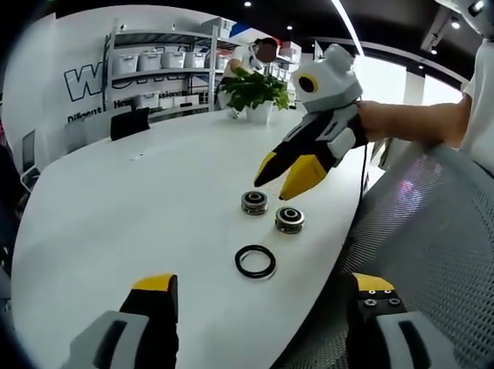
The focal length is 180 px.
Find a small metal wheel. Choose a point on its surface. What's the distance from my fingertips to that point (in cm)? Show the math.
Where the fingertips would meet: at (274, 278), depth ≈ 11.6 cm
Small metal wheel: at (288, 218), depth ≈ 25.6 cm
Forward = object depth - fingertip depth = 25.6 - 11.6 = 14.0 cm
Right of the fingertips ≈ 2.4 cm
Down from the fingertips ≈ -2.2 cm
Straight-line distance = sqrt(forward^2 + right^2 + down^2) = sqrt(14.0^2 + 2.4^2 + (-2.2)^2) = 14.4 cm
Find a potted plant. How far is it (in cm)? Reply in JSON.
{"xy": [253, 92], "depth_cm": 82.3}
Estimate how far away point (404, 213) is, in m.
0.227
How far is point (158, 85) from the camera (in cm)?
205.2
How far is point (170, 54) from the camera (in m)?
1.500
